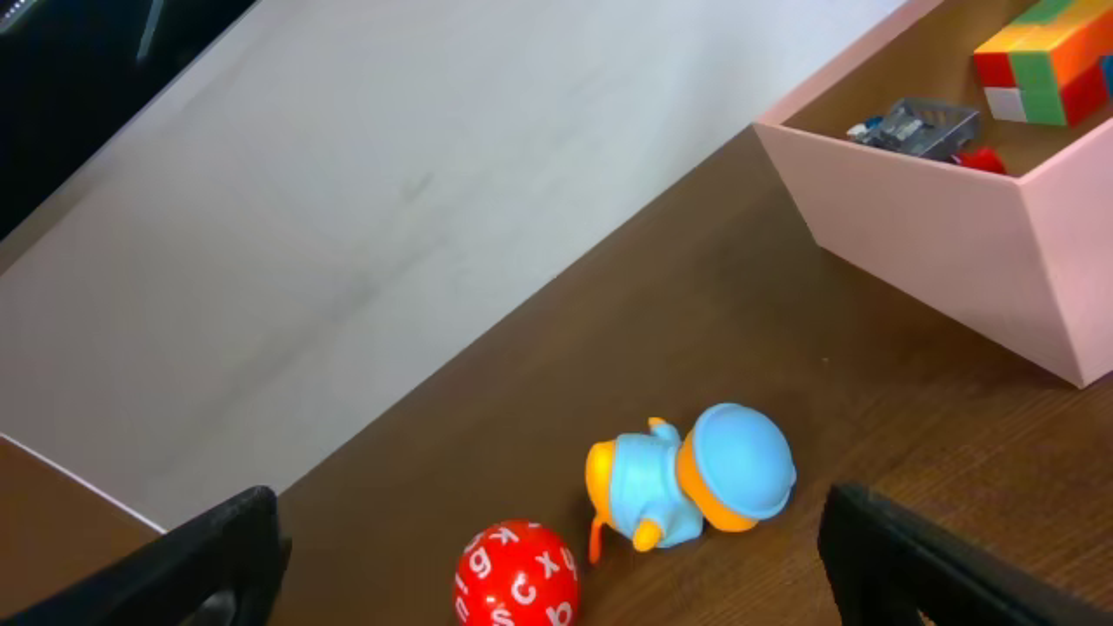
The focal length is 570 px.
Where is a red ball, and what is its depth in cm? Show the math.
Position in the image: (515, 572)
Edges: (458, 572), (576, 572)
Apparent span = 576 - 458 = 118 px
Actual span ≈ 5.8 cm
Depth = focal length · actual span / apparent span = 570 · 5.8 / 118 = 28.0 cm
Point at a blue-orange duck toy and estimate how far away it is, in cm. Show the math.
Position in the image: (666, 480)
Edges: (591, 497), (790, 455)
Apparent span = √((790 - 591)² + (497 - 455)²) = 203 px
Actual span ≈ 10.1 cm
Depth = focal length · actual span / apparent span = 570 · 10.1 / 203 = 28.4 cm
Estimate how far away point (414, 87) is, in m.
0.541
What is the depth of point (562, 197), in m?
0.606
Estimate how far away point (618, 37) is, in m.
0.551
